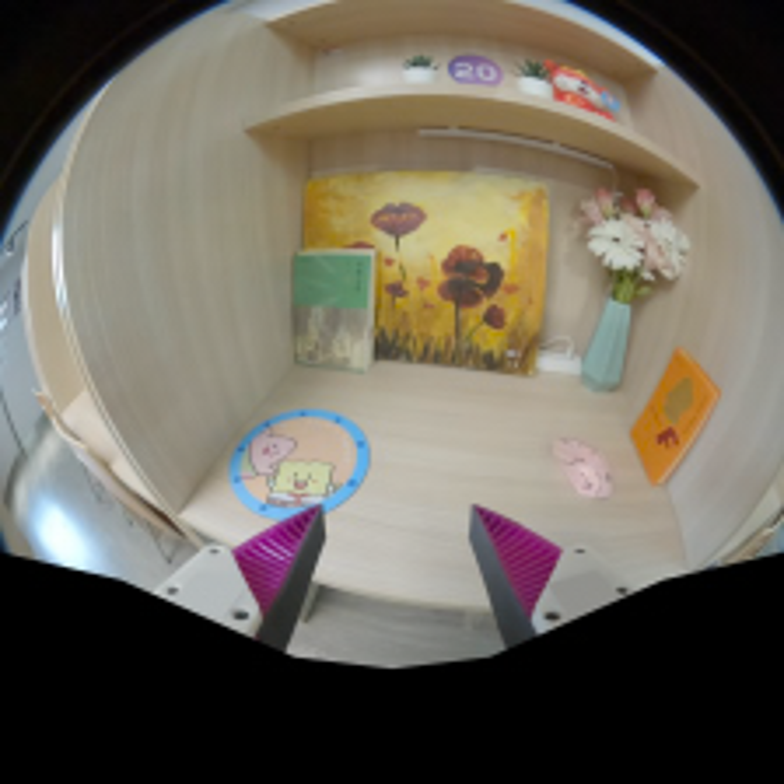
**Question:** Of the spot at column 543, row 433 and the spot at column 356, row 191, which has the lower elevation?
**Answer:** It's the spot at column 543, row 433.

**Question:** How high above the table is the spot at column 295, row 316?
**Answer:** Its height is 10.3cm.

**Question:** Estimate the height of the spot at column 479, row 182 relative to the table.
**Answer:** It's 37.6cm up.

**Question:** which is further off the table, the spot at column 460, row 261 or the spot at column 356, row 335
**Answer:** The spot at column 460, row 261 is higher.

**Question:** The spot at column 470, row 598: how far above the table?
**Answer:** It's 0.0cm up.

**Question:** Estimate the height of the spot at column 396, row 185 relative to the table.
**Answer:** It's 36.2cm up.

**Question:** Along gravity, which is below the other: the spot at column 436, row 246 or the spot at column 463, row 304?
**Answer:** It's the spot at column 463, row 304.

